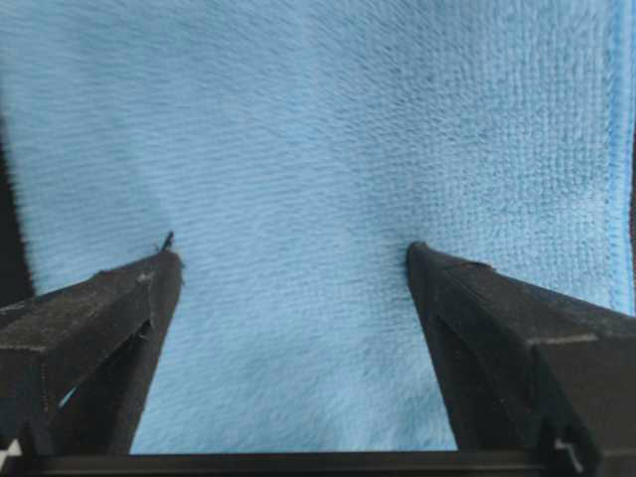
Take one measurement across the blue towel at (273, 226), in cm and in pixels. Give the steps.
Real span ≈ 13.5 cm
Edge pixels: (24, 226), (616, 226)
Span in pixels = 616 - 24 = 592 px
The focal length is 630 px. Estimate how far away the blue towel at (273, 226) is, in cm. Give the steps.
Depth = focal length * real span / span in pixels = 630 * 13.5 / 592 = 14.4 cm
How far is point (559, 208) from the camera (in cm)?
14.1
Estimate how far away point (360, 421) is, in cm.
15.9
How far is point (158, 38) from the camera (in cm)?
13.4
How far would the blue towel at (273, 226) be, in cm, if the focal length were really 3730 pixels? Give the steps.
Depth = focal length * real span / span in pixels = 3730 * 13.5 / 592 = 85.1 cm
